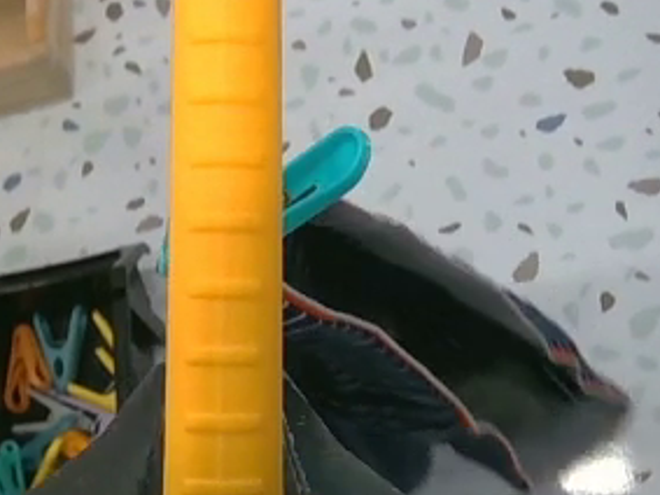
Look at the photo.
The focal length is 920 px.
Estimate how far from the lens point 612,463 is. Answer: 51.9 centimetres.
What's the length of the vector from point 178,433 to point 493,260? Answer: 50.9 centimetres.
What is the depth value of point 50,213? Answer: 64.9 centimetres.
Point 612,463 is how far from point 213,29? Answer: 48.1 centimetres.
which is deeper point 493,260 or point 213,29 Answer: Point 493,260.
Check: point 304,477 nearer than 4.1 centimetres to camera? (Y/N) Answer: N.
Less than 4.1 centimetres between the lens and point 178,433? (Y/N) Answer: N.
